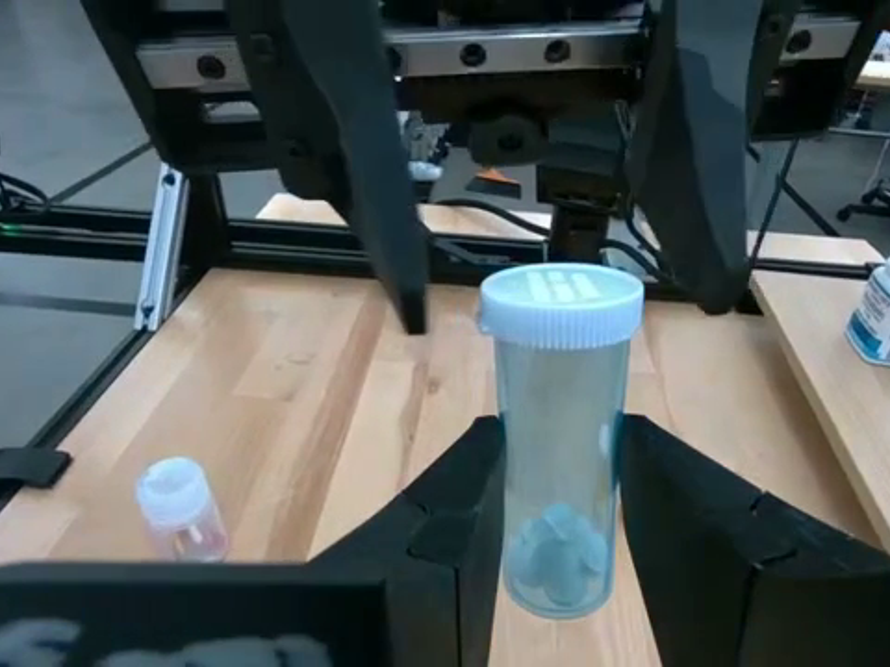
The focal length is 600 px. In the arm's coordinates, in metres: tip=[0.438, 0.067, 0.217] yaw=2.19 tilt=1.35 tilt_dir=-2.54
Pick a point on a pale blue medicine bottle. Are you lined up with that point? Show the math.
Pale blue medicine bottle: pixel (557, 445)
Where the gripper would land if lowered vertically: (557, 438)
Error right in the picture ≈ -0.002 m
Error up in the picture ≈ -0.010 m
Picture right, in the arm's axes = (cos(yaw), sin(yaw)) = (cos(2.19), sin(2.19)) = (-0.580, 0.814)
Picture up, in the arm's axes = (-sin(yaw), cos(yaw)) = (-0.814, -0.580)
Move = error right · picture right + error up · picture up = -0.002 · (-0.580, 0.814) + (-0.010) · (-0.814, -0.580) = (0.009, 0.004) m
New position = tip + move = (0.438, 0.067) + (0.009, 0.004) = (0.447, 0.071) m
Distance to move = √(0.009² + 0.004²) = 0.010 m
Lined up (within 0.02 m)? 0.010 < 0.02, so yes
